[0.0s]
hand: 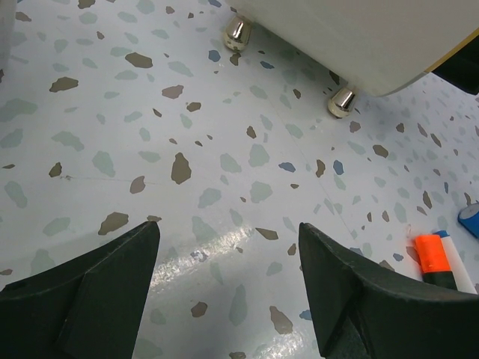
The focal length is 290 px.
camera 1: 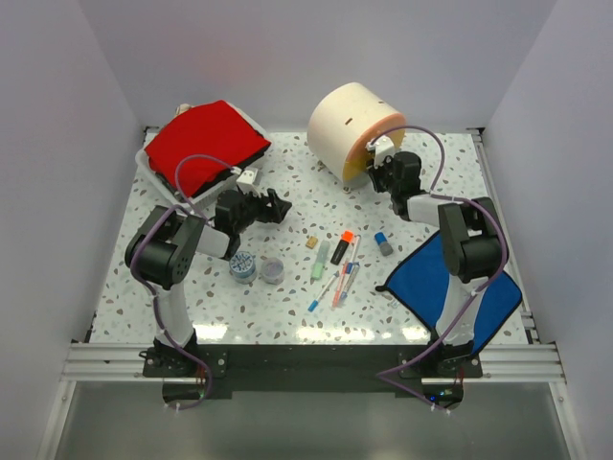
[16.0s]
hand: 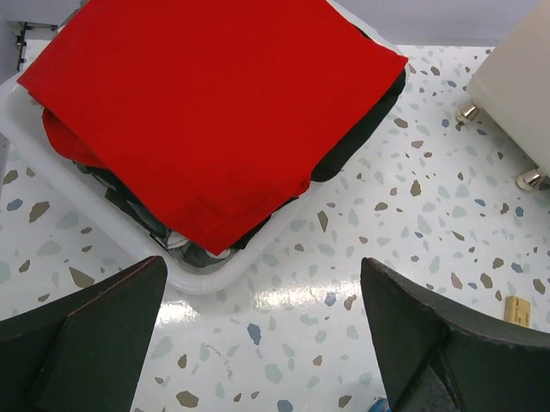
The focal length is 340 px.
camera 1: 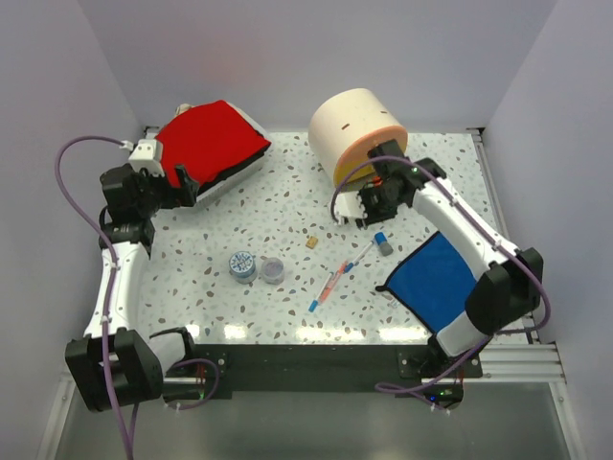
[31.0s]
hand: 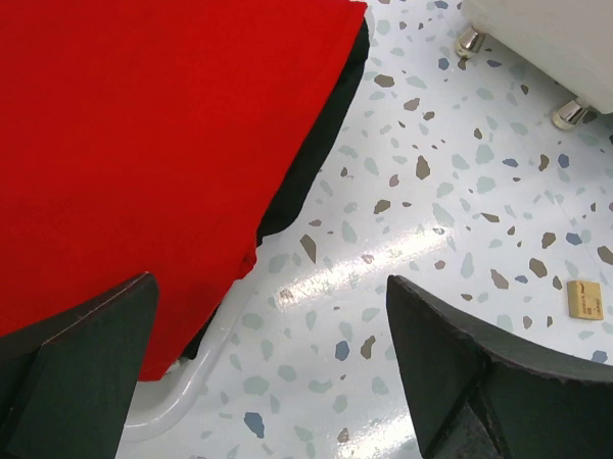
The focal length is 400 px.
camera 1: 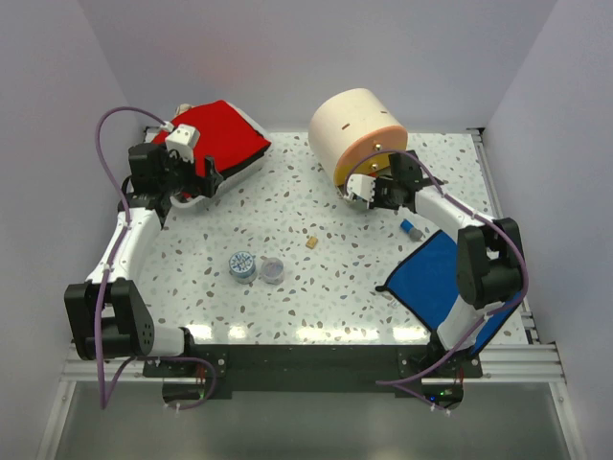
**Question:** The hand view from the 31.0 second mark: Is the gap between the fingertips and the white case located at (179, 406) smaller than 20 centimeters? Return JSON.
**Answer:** {"result": true}

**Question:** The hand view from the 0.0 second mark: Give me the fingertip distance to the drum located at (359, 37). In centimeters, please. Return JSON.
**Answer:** {"result_cm": 16.3}

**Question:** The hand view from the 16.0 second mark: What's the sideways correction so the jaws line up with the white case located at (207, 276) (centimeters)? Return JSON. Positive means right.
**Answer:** {"right_cm": -4.7}

